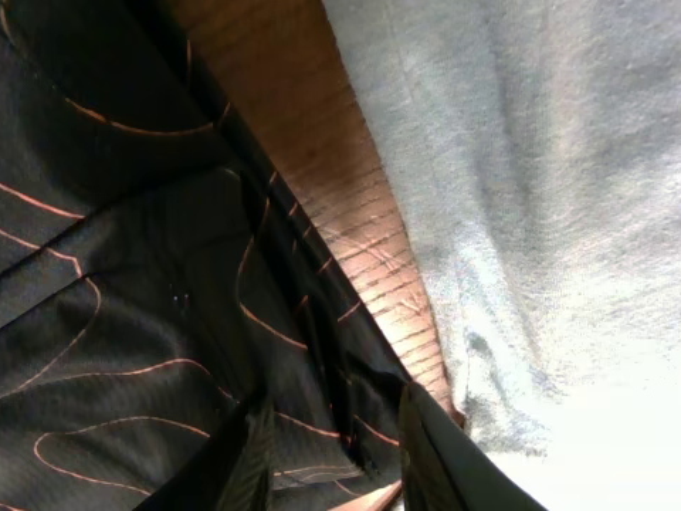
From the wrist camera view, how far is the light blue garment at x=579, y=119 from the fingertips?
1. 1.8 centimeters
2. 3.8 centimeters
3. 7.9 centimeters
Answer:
3
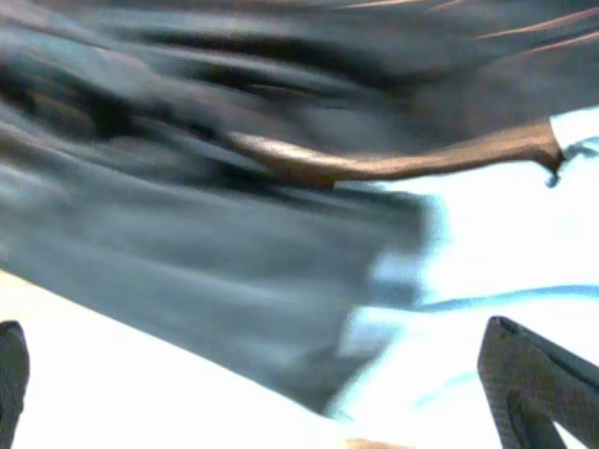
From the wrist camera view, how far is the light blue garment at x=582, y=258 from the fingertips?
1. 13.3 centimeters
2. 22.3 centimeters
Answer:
2
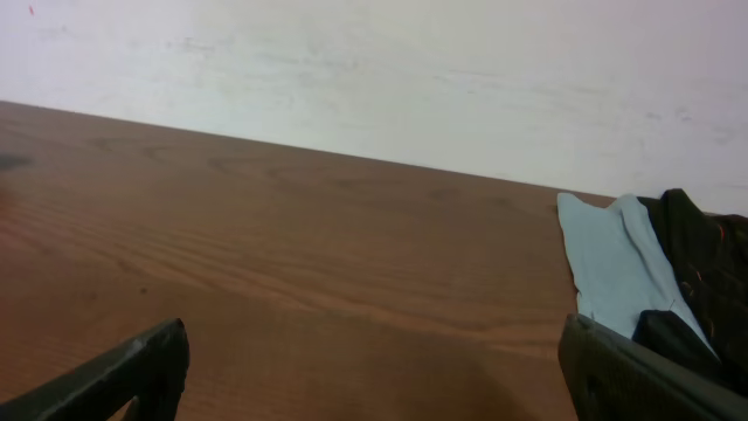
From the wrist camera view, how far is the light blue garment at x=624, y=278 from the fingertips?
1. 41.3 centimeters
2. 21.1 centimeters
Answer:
1
